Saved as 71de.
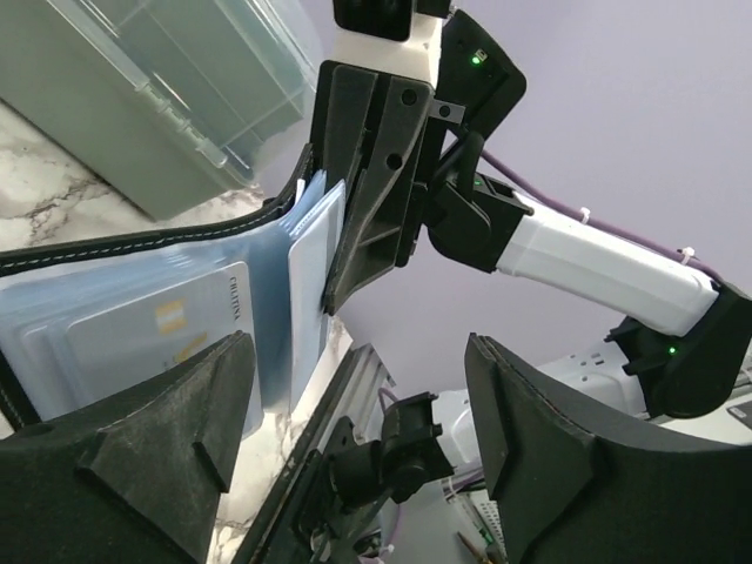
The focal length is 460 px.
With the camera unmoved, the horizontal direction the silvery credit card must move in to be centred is right.
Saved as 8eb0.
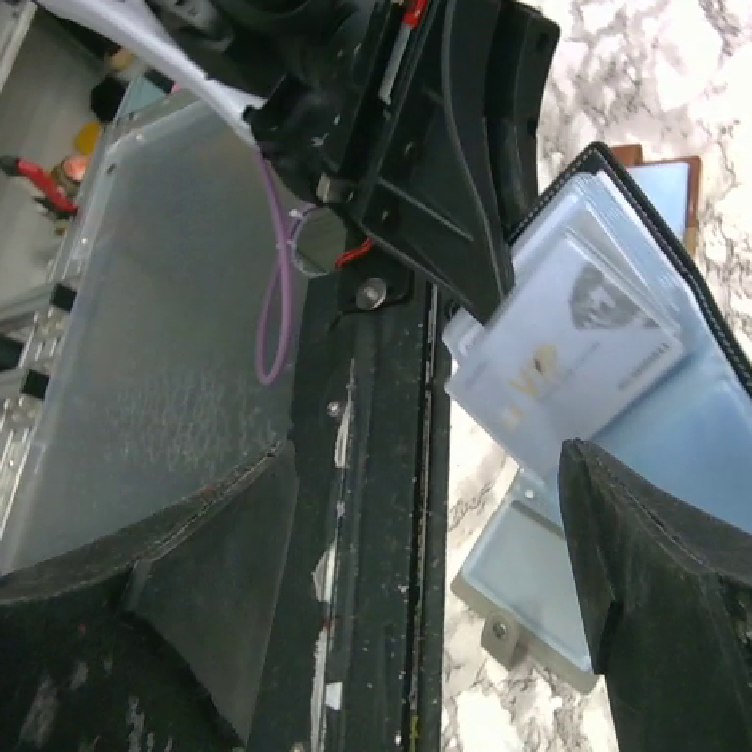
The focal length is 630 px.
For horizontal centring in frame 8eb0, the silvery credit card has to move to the left.
